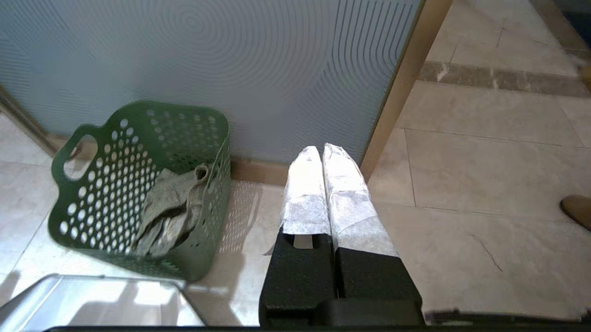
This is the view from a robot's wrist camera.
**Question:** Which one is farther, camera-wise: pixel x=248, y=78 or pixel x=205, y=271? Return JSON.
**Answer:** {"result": "pixel x=205, y=271"}

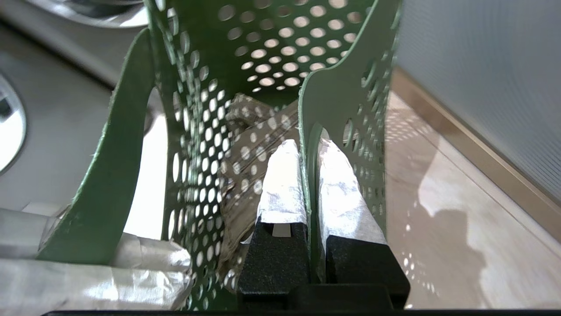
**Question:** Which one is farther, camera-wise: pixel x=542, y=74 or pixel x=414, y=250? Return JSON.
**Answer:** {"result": "pixel x=414, y=250"}

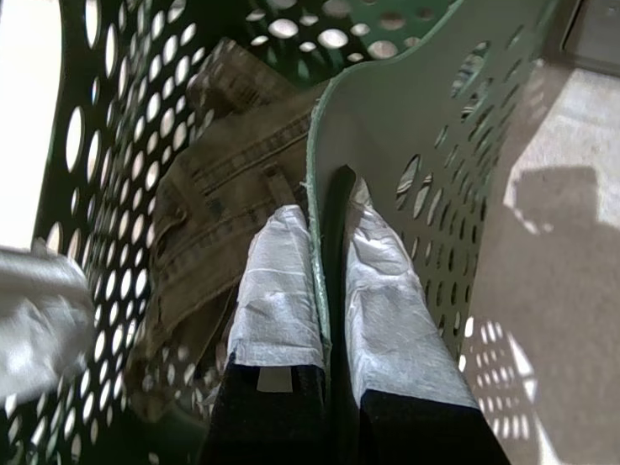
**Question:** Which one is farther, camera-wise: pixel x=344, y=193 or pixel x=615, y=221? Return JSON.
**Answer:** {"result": "pixel x=615, y=221"}

